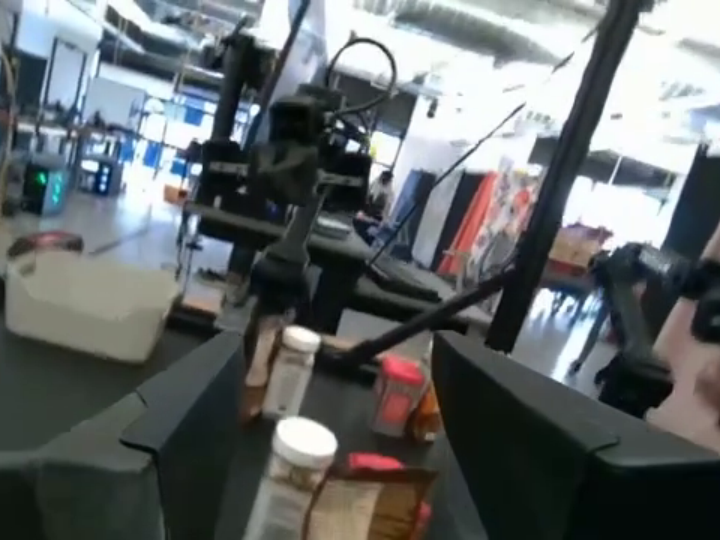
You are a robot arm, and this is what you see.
Name the object, the seasoning jar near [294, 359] or the brown packet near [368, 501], that is closer to the gripper's fingertips. -> the brown packet
Is the straight-line distance between the gripper's fingertips and the white lid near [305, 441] at most 0.1 m? -> nope
